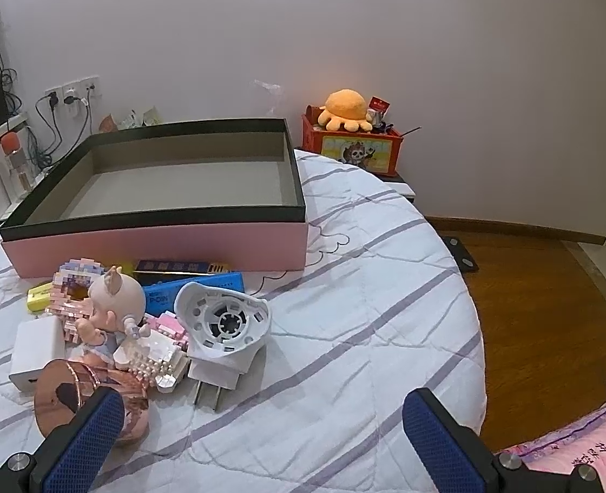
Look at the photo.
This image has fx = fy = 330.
[request] Depth estimate for the small doll near 116,303, please.
[reply] 17.6 cm
[request] How far is the small doll near 116,303 away from the white charger near 32,352?
[reply] 8.1 cm
[request] distance from camera to the surface at 182,134?
[reply] 42.1 cm
[request] From where this photo was taken, how far away is the orange plush near 347,109?
[reply] 107.2 cm
[request] Compute the depth of the white charger near 32,352 in camera coordinates.
[reply] 16.4 cm
[request] Tell me if the surface at 276,456 is farther away than the pink box near 160,244. True or false?
[reply] false
[request] distance from the orange plush near 347,109 to the blue box near 164,296?
[reply] 102.5 cm
